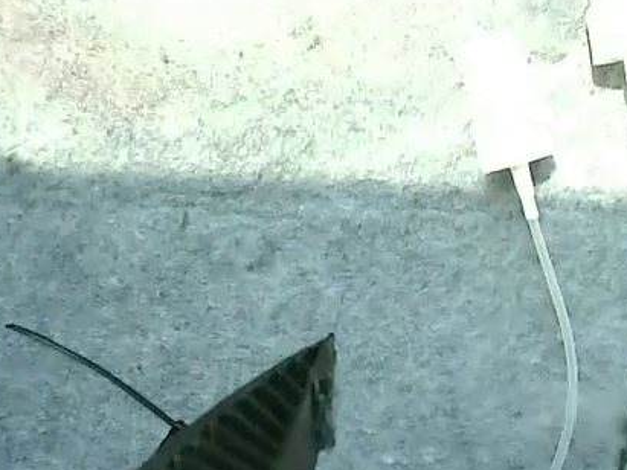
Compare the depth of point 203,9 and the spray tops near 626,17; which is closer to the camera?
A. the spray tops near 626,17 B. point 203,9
A. the spray tops near 626,17
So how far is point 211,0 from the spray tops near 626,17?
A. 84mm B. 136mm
B. 136mm
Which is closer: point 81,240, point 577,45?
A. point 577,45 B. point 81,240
A. point 577,45
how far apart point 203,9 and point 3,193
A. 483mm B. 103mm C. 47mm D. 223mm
B. 103mm
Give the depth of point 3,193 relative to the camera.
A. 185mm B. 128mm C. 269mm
C. 269mm
